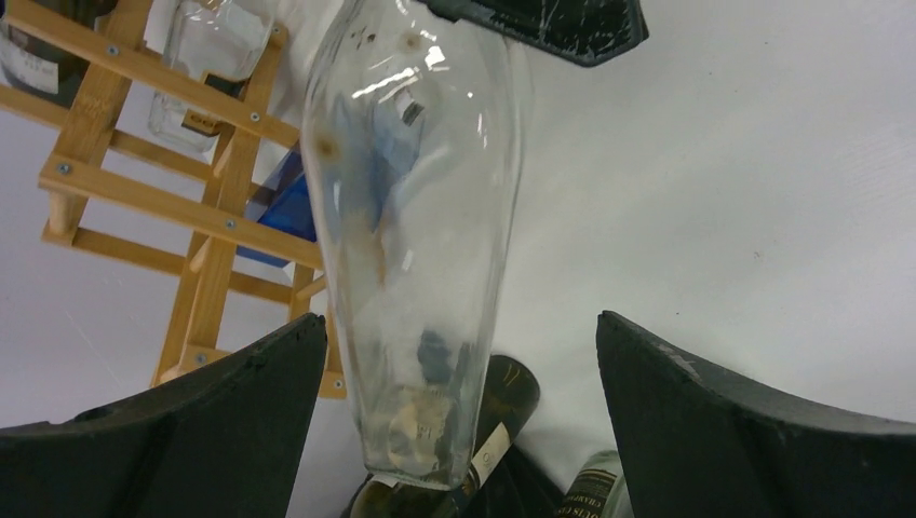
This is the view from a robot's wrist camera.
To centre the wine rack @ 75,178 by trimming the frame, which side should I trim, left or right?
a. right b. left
a
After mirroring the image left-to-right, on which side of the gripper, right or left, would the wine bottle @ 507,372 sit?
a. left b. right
a
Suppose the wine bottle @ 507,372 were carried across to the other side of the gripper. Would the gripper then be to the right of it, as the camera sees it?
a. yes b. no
a
